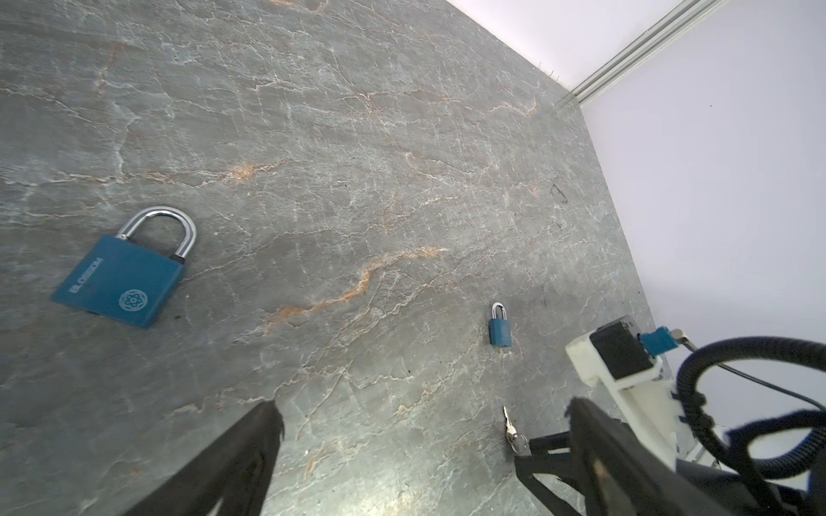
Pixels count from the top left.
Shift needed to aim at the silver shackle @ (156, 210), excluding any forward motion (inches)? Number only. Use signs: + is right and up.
[-6, 1]
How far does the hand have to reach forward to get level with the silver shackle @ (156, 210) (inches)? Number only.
4
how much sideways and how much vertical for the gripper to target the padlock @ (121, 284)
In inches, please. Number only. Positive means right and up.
[-6, 0]
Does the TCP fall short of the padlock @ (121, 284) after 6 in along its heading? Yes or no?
no
